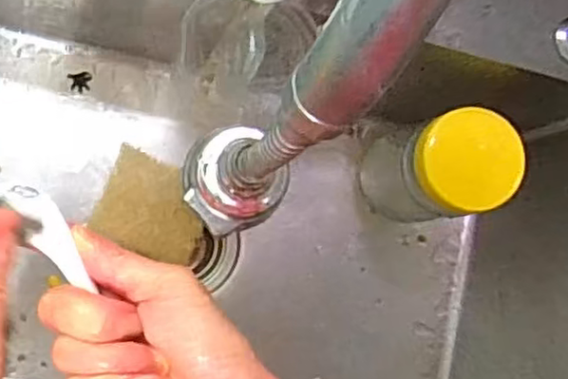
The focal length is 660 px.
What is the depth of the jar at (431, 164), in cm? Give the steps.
Endpoints: (356, 174), (526, 153)
Actual size ≈ 15.2 cm
Size in the image = sqrt((526 - 356)^2 + (174 - 153)^2) = 171 px
Depth = focal length * actual size / size in the image = 660 * 15.2 / 171 = 58.7 cm
